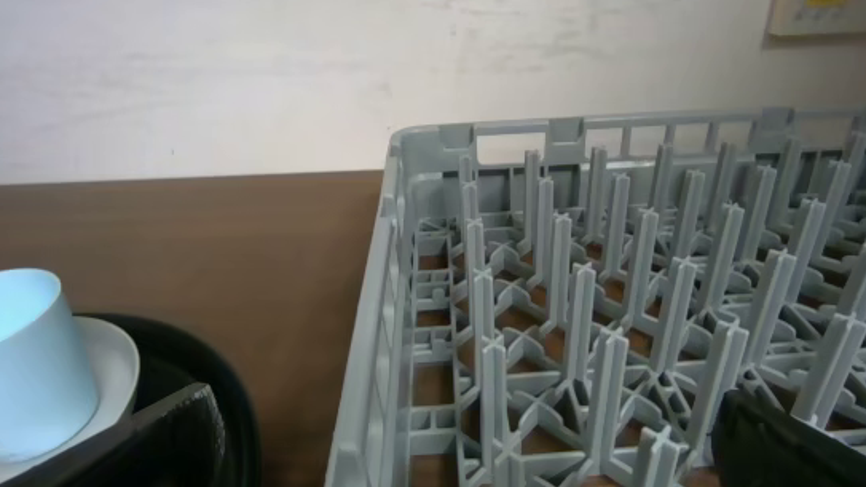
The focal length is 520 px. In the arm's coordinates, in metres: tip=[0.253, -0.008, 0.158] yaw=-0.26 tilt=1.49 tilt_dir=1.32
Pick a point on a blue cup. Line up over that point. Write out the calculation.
Blue cup: pixel (27, 387)
Where the gripper would land: below the image
Offset right in the image ≈ -0.223 m
Offset up in the image ≈ 0.116 m
Image right, in the arm's axes = (cos(yaw), sin(yaw)) = (cos(-0.26), sin(-0.26)) = (0.966, -0.257)
Image up, in the arm's axes = (-sin(yaw), cos(yaw)) = (0.257, 0.966)
Move = offset right × image right + offset up × image up = -0.223 × (0.966, -0.257) + 0.116 × (0.257, 0.966) = (-0.186, 0.169) m
Target = tip + move = (0.253, -0.008) + (-0.186, 0.169) = (0.067, 0.161) m
Distance to move = √((-0.186)² + 0.169²) = 0.251 m
Lined up before moving (within 0.02 m)? 0.251 ≥ 0.02, so no
